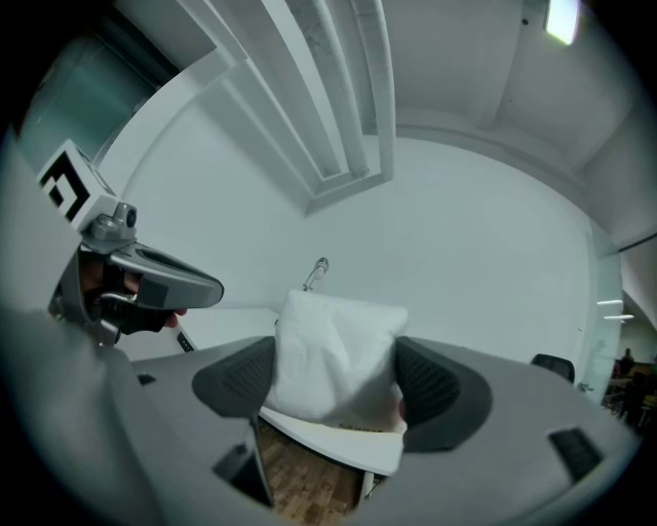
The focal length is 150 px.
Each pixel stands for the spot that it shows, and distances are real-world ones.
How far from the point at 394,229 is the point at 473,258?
1.598 feet

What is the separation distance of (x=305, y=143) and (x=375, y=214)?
2.189 ft

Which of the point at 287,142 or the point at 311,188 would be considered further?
the point at 311,188

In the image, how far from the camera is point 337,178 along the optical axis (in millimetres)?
1129

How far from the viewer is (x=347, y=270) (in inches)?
35.66

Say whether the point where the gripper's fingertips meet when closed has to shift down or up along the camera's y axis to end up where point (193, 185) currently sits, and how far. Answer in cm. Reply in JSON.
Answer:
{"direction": "up", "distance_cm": 34.0}

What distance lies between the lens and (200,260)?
54.1cm

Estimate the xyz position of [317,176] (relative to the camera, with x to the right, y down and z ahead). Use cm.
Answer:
(-10.2, -66.3, 111.3)

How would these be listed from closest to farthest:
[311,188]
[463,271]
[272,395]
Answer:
[272,395] → [463,271] → [311,188]

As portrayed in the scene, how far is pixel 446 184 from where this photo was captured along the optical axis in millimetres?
832

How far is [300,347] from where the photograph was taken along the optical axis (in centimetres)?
8.2

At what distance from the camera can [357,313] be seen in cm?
8.8

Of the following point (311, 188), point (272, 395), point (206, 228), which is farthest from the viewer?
point (311, 188)

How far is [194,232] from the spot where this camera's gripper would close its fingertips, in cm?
68.0

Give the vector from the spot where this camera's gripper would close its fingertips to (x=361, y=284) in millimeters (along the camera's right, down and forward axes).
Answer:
(182, 75, 752)

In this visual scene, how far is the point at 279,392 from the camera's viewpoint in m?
0.074

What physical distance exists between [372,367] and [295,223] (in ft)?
3.458

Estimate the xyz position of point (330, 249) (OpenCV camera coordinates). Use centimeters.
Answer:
(-0.5, -7.9, 98.2)

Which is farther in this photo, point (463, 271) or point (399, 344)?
point (463, 271)

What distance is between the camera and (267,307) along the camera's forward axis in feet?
3.197

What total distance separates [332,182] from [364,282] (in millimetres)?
807

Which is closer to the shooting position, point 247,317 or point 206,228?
point 206,228

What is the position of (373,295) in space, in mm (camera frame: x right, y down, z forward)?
(232, 185, 820)

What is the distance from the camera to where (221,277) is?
0.649 m

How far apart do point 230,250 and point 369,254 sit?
738mm

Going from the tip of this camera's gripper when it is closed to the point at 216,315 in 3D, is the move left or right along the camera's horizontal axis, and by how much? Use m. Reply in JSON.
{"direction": "left", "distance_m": 0.487}

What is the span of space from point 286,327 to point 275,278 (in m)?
0.970
